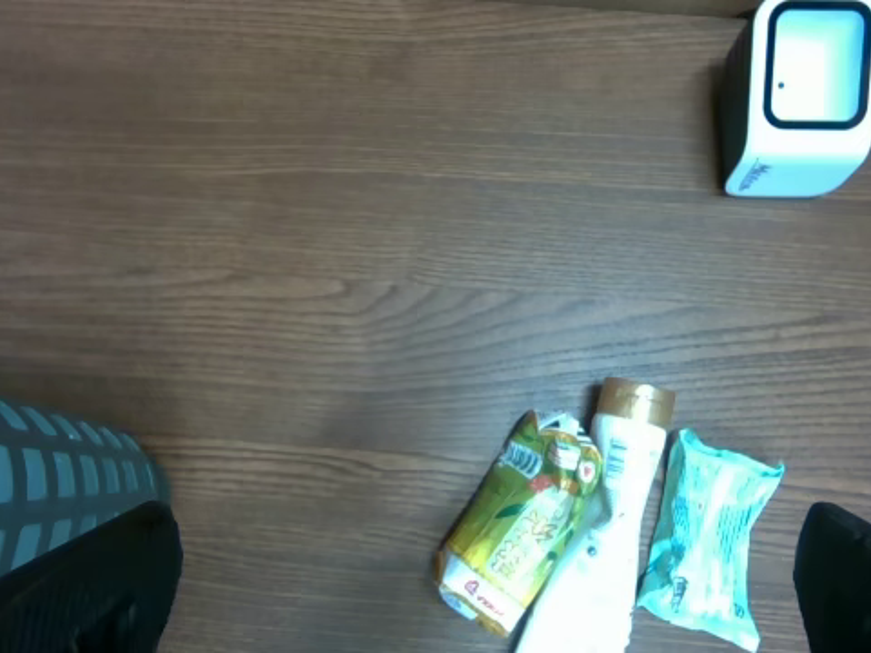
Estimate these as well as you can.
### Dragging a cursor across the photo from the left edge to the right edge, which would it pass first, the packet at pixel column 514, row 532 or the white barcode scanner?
the packet

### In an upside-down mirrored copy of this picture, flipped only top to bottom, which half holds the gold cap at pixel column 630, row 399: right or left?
right

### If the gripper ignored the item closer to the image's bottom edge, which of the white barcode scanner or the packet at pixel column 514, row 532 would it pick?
the white barcode scanner

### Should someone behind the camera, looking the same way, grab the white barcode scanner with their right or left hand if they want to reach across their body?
left

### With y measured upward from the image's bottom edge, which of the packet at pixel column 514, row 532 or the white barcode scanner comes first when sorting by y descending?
the white barcode scanner

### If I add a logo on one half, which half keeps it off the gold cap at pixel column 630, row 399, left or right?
left

